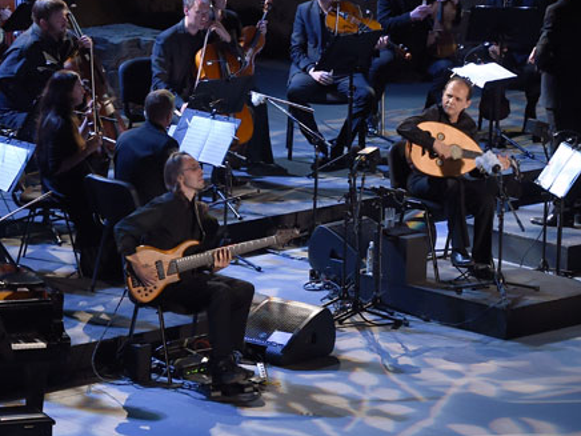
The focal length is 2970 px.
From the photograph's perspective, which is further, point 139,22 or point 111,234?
point 139,22

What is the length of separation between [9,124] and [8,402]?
4.44 meters

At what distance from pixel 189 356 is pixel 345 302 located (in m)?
2.36

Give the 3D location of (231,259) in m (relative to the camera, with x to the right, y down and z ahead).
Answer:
(-0.29, 0.20, 14.68)

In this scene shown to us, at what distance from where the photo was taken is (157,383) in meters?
14.6

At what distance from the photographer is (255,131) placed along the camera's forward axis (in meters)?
21.7

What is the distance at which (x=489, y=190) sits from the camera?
17443 mm

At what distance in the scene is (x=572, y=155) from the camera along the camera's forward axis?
16977 mm

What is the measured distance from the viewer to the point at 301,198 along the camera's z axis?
2029 centimetres

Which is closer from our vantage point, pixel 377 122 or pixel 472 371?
pixel 472 371

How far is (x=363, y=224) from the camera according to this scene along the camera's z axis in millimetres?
17308

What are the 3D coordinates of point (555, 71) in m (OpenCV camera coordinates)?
(1.83, -1.01, 20.49)

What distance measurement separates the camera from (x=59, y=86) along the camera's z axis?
1661cm

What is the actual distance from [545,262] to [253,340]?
3691 millimetres

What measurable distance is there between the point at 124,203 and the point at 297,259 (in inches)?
146

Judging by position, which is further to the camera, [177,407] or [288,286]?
[288,286]

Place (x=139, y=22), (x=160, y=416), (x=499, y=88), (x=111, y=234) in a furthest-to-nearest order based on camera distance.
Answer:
(x=139, y=22) → (x=499, y=88) → (x=111, y=234) → (x=160, y=416)

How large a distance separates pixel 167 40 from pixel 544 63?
2610mm

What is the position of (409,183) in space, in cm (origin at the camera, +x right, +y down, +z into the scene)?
(71, -21, 1767)

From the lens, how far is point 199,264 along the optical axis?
14432 mm

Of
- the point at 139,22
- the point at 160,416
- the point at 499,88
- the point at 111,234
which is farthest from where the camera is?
the point at 139,22

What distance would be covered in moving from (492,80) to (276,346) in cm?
564

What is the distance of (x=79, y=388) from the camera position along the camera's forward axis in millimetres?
14474
